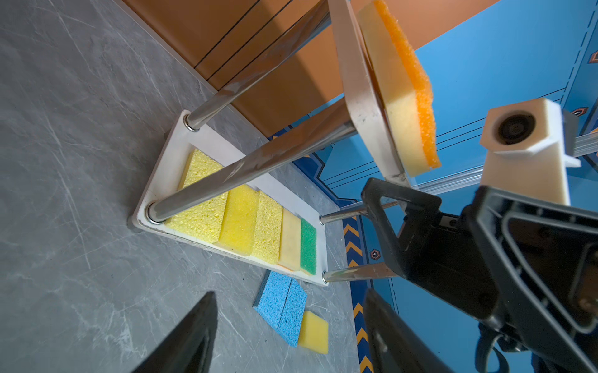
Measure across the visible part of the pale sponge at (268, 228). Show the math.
Real size ≈ 12.2 cm
Edges: (265, 261), (271, 198)
Apparent size = sqrt((271 - 265)^2 + (261 - 198)^2) = 63 px
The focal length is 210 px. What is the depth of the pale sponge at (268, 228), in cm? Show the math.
Distance from the camera = focal length * real size / apparent size = 210 * 12.2 / 63 = 40.7 cm
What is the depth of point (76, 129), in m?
0.283
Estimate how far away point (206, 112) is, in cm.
33.3
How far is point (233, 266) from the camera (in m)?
0.424
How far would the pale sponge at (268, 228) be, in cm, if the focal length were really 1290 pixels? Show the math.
Distance from the camera = focal length * real size / apparent size = 1290 * 12.2 / 63 = 249.8 cm
